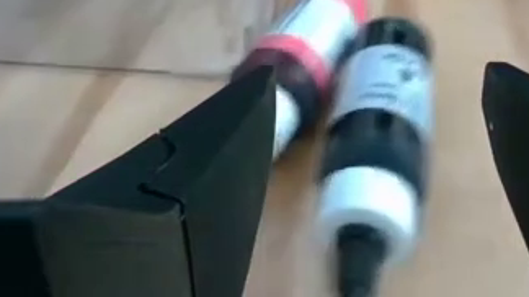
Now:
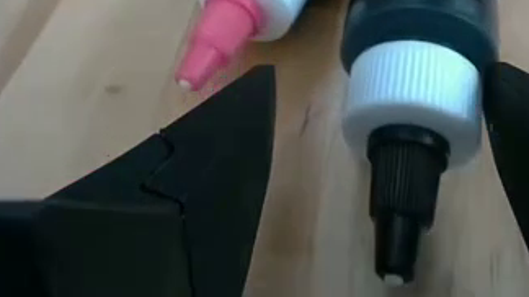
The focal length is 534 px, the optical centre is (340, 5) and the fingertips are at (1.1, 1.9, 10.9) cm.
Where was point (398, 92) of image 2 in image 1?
[357, 200]
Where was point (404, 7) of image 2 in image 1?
[363, 143]
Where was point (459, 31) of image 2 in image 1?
[399, 163]
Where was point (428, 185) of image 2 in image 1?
[375, 266]
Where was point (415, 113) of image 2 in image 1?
[369, 216]
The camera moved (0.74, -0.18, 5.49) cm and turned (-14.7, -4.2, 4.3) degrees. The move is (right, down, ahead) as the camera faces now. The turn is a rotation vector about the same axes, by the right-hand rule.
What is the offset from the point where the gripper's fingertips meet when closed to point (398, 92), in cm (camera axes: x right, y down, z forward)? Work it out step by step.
In image 1: (357, 200)
Lens distortion: small
With the camera's turn undone = (357, 200) rotated by (14.7, 4.2, -4.3) degrees = (403, 53)
Parallax in y = 53 - 92 = -39 px
Pixels from centre = 53 - 5 = 48 px
Depth = (focal length × move down - pixels from centre × move ahead) / parallax = (534 × (-0.18) - 48 × 5.49) / (-39) = (-96.12 - 263.52) / (-39) = -359.64 / (-39) = 9.2 cm
Right of the camera = (x - centre x) × depth / focal length = (398 - 340) × 9.2 / 534 = 1.0 cm
Down from the camera = (y - centre y) × depth / focal length = (92 - 5) × 9.2 / 534 = 1.5 cm
From the fingertips = (right, down, depth) - fingertips = (1.0, 1.5, 9.2) - (1.1, 1.9, 10.9) = (-0.1, -0.4, -1.7) cm
Between the fingers? yes
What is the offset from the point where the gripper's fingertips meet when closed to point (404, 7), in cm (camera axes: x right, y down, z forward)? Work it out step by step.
In image 1: (363, 143)
Lens distortion: small
With the camera's turn undone = (363, 143) rotated by (14.7, 4.2, -4.3) degrees = (406, 0)
Parallax in y = 0 - 7 = -7 px, too small to triangulate
Depth by eye ≈ 10.7 cm
Right of the camera = (x - centre x) × depth / focal length = (404 - 340) × 10.7 / 534 = 1.3 cm
Down from the camera = (y - centre y) × depth / focal length = (7 - 5) × 10.7 / 534 = 0.0 cm
From the fingertips = (right, down, depth) - fingertips = (1.3, 0.0, 10.7) - (1.1, 1.9, 10.9) = (0.2, -1.9, -0.2) cm
Between the fingers? maybe
